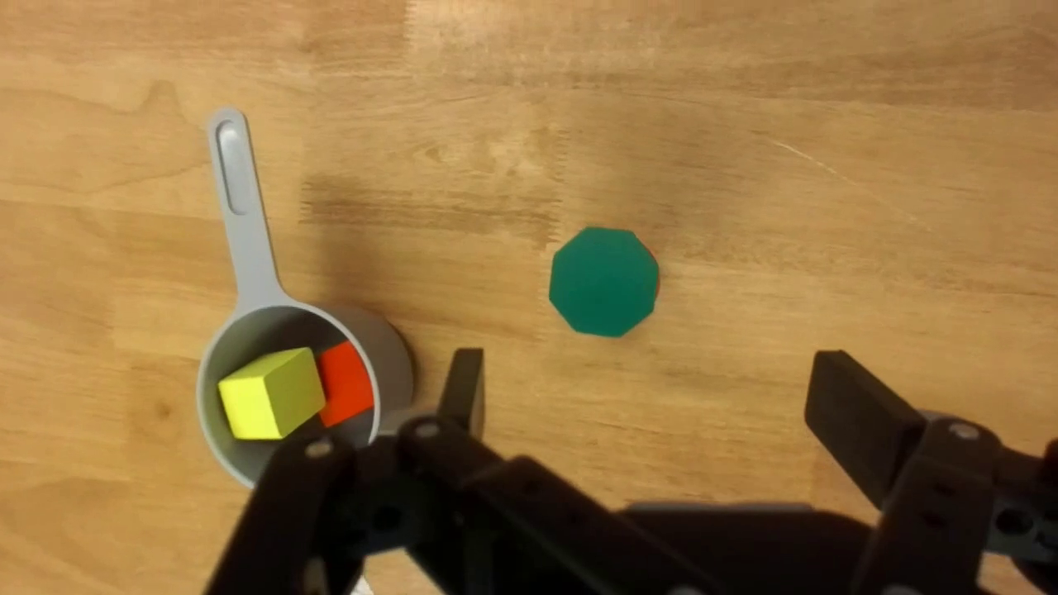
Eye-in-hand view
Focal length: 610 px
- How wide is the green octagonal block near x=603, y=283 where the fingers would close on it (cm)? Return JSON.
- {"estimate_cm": 3.7}
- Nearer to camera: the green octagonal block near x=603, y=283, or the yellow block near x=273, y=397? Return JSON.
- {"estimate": "green octagonal block"}
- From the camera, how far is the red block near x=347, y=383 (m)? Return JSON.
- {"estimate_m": 0.282}
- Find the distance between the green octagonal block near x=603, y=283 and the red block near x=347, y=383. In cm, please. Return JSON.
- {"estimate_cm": 14.0}
